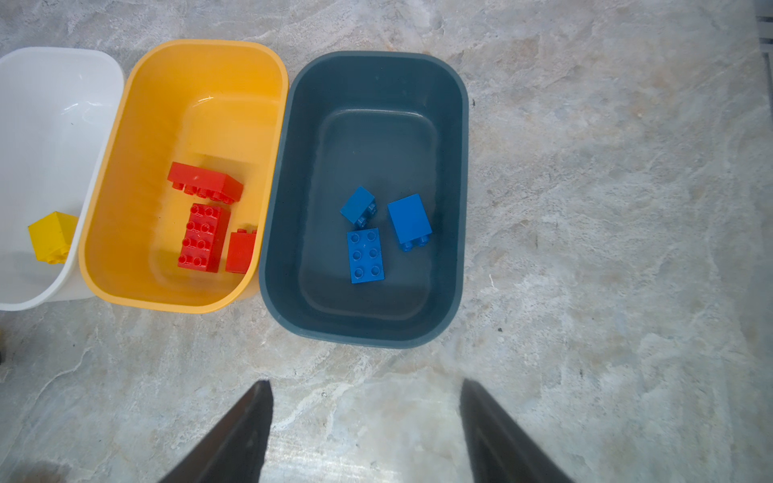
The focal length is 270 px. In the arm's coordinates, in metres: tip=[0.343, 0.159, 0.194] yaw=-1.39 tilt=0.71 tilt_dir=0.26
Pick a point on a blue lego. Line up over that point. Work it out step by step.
Blue lego: pixel (366, 264)
Where the gripper would land: (375, 350)
Gap right in the image ≈ -0.009 m
Gap up in the image ≈ 0.069 m
Image right, in the arm's axes = (cos(yaw), sin(yaw)) = (cos(-1.39), sin(-1.39)) = (0.180, -0.984)
Image up, in the arm's axes = (-sin(yaw), cos(yaw)) = (0.984, 0.180)
Move = gap right · image right + gap up · image up = -0.009 · (0.180, -0.984) + 0.069 · (0.984, 0.180) = (0.066, 0.021) m
New position = tip + move = (0.343, 0.159) + (0.066, 0.021) = (0.409, 0.180) m
Length of the move = √(0.066² + 0.021²) = 0.069 m
Already lined up (within 0.02 m)? 0.069 ≥ 0.02, so no
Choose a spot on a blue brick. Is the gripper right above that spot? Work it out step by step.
Blue brick: pixel (358, 210)
Where the gripper would land: (375, 350)
Gap right in the image ≈ -0.016 m
Gap up in the image ≈ 0.115 m
Image right, in the arm's axes = (cos(yaw), sin(yaw)) = (cos(-1.39), sin(-1.39)) = (0.180, -0.984)
Image up, in the arm's axes = (-sin(yaw), cos(yaw)) = (0.984, 0.180)
Move = gap right · image right + gap up · image up = -0.016 · (0.180, -0.984) + 0.115 · (0.984, 0.180) = (0.110, 0.036) m
New position = tip + move = (0.343, 0.159) + (0.110, 0.036) = (0.453, 0.195) m
Length of the move = √(0.110² + 0.036²) = 0.116 m
Lined up (within 0.02 m)? 0.116 ≥ 0.02, so no
